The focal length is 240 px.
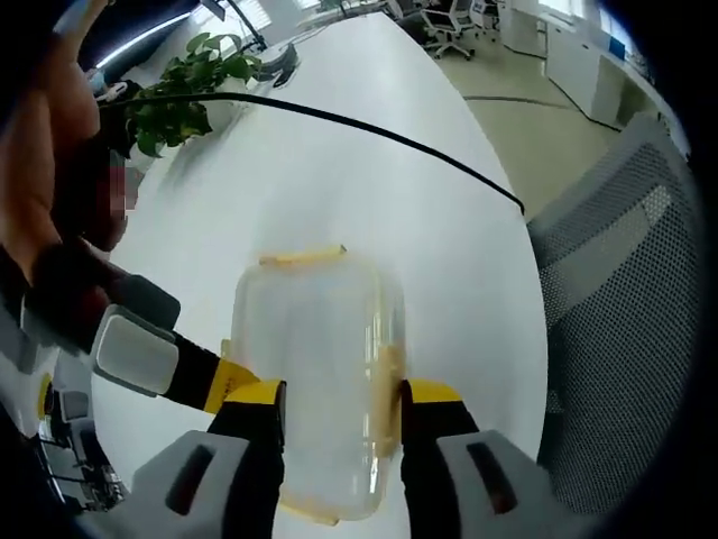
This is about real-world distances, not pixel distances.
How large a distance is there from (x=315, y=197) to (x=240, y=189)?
16.3cm

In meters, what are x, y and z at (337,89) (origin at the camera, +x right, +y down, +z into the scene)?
(-0.035, -0.373, 0.382)

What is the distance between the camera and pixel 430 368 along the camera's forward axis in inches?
6.75

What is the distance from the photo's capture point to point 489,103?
1.24 metres

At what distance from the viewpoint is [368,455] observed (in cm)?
15.8

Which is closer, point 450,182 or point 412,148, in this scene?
point 450,182

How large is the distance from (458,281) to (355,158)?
198mm

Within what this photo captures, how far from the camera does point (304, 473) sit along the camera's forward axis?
164 millimetres

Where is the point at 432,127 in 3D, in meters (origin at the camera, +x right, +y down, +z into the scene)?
(0.105, -0.192, 0.263)

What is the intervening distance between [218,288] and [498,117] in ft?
6.12

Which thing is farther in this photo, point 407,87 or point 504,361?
point 407,87

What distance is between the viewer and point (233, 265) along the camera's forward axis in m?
0.28

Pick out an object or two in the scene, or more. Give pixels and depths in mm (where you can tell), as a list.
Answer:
- long white bench (370,146): 281 mm
- green potted plant (184,85)
- white oval table (370,168): 266 mm
- grey mesh office chair (623,326)

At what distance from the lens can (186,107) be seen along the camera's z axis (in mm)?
346

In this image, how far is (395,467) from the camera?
0.15m

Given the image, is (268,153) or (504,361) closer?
(504,361)

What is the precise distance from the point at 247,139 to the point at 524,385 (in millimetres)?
593

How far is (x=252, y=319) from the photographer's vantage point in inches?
9.57
